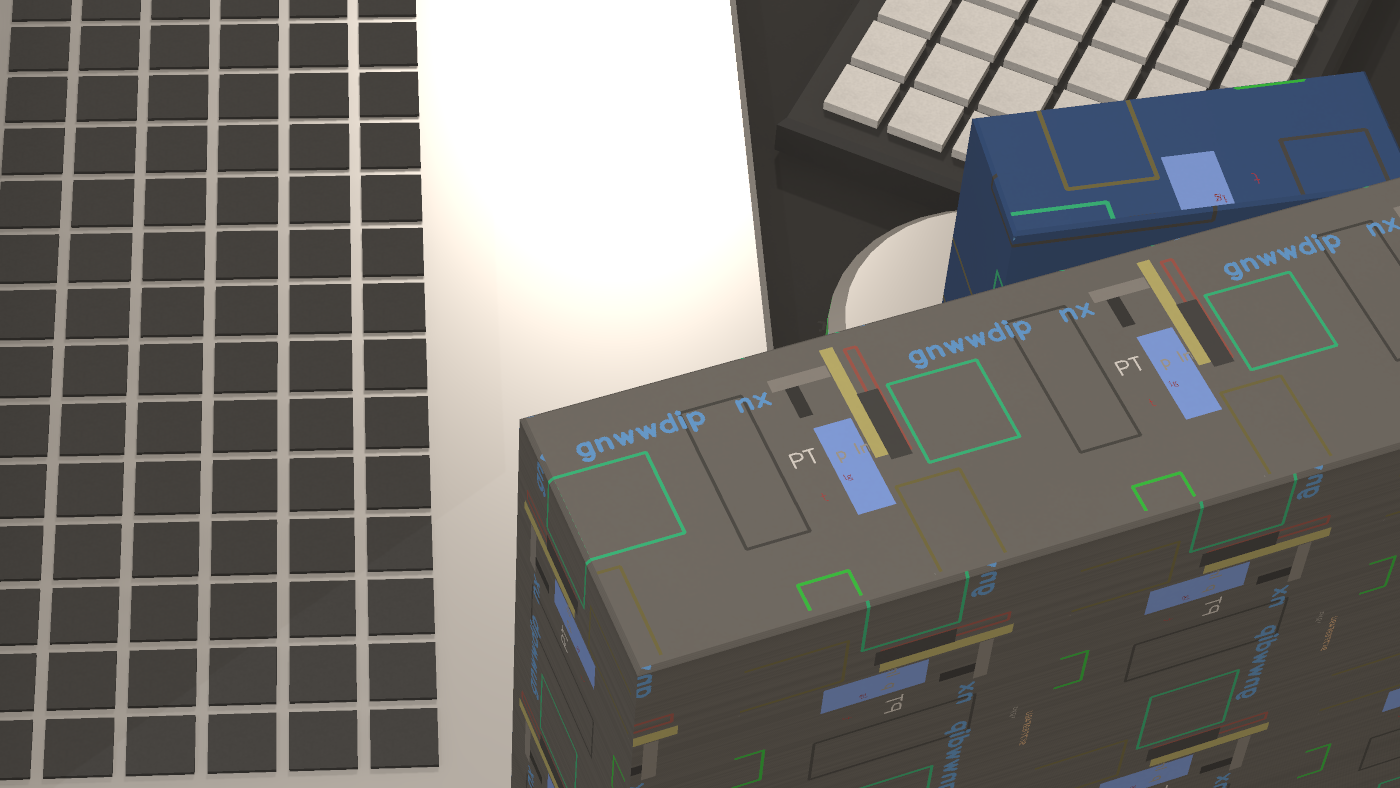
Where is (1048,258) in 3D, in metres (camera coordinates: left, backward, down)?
(-0.073, -0.749, -0.028)

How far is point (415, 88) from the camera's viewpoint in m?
0.976

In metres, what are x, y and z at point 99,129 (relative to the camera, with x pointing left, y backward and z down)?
(0.161, -0.960, -0.071)

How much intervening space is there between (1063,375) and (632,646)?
0.091 m

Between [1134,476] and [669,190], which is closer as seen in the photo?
[1134,476]

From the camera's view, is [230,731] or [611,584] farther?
[230,731]

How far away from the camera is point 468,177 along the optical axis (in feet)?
3.143

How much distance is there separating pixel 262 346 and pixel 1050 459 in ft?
1.225

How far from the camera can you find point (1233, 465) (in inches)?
23.06

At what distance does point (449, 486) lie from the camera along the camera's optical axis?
2.929 feet

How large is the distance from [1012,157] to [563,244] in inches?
8.55

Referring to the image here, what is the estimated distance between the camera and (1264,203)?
750 mm

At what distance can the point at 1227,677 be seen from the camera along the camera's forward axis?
2.063 feet

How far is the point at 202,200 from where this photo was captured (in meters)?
0.946

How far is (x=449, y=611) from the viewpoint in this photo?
0.869m

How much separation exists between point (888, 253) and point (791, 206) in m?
0.062

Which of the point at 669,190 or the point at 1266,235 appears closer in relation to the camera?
the point at 1266,235
